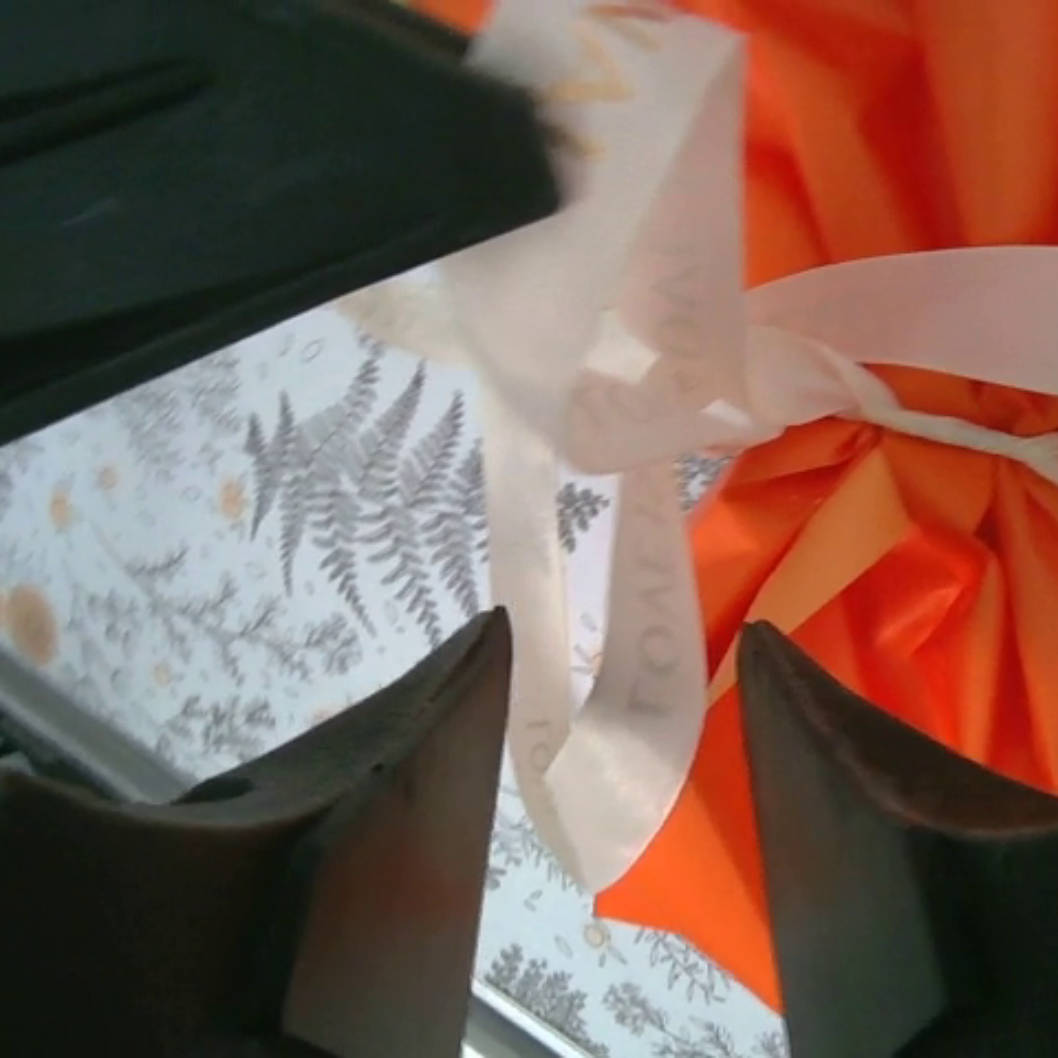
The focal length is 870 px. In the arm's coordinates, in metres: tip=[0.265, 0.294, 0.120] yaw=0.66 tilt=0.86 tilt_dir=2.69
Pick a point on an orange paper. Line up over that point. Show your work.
Orange paper: pixel (997, 607)
Going straight down, the gripper lands at: (651, 623)
Offset right in the image: about 0.055 m
Offset up in the image: about 0.001 m
Image right, in the arm's axes = (cos(yaw), sin(yaw)) = (cos(0.66), sin(0.66)) = (0.790, 0.613)
Image up, in the arm's axes = (-sin(yaw), cos(yaw)) = (-0.613, 0.790)
Move = offset right * image right + offset up * image up = 0.055 * (0.790, 0.613) + 0.001 * (-0.613, 0.790) = (0.043, 0.035) m
New position = tip + move = (0.265, 0.294) + (0.043, 0.035) = (0.308, 0.329) m
Distance to move = sqrt(0.043^2 + 0.035^2) = 0.055 m
Lined up to begin with (within 0.02 m)? 0.055 >= 0.02, so no
